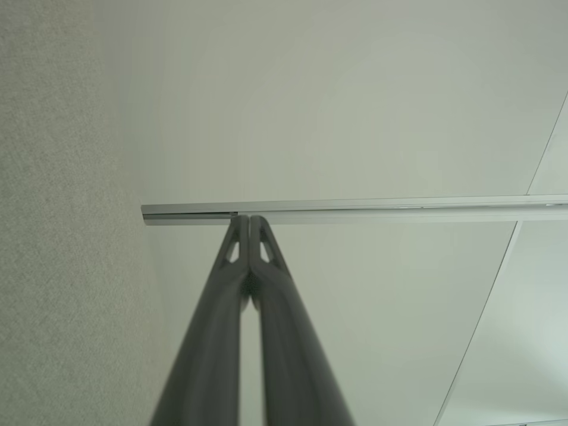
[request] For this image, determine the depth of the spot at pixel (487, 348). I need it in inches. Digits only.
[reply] 35.6
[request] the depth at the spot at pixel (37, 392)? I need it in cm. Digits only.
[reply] 18.2
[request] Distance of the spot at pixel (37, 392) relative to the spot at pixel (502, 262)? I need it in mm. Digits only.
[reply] 952
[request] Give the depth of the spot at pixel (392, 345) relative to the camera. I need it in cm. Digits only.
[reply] 88.0
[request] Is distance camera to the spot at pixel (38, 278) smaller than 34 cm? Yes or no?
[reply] Yes
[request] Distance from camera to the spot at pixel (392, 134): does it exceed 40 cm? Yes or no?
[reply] Yes
